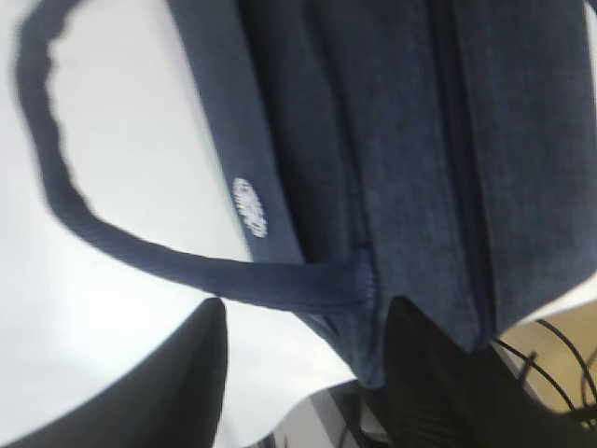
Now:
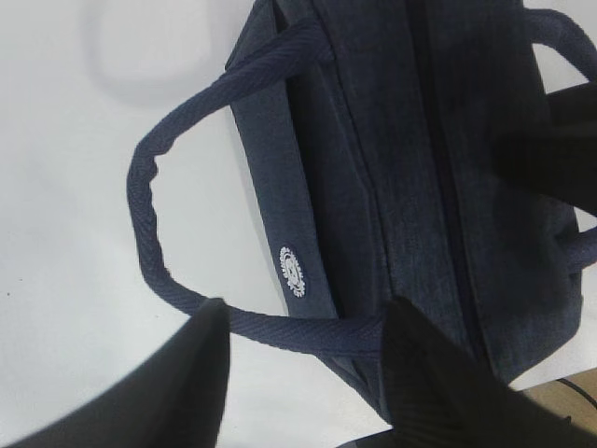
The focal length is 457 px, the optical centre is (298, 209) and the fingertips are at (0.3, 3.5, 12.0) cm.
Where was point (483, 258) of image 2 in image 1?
[507, 187]
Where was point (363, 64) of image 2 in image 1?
out of view
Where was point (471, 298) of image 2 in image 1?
[483, 238]
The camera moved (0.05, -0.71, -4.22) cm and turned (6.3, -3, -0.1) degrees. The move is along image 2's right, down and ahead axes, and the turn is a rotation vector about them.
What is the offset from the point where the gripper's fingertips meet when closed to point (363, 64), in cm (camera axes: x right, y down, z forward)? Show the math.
In image 1: out of view, so can't triangulate
Estimated depth ≈ 15.8 cm
Right of the camera = (x - centre x) × depth / focal length = (363 - 298) × 15.8 / 457 = 2.2 cm
Down from the camera = (y - centre y) × depth / focal length = (64 - 209) × 15.8 / 457 = -5.0 cm
Offset = (right, down, depth) - fingertips = (2.2, -5.0, 15.8) - (0.3, 3.5, 12.0) = (1.9, -8.5, 3.8) cm
If I closed now, would that point be between the fingertips? no
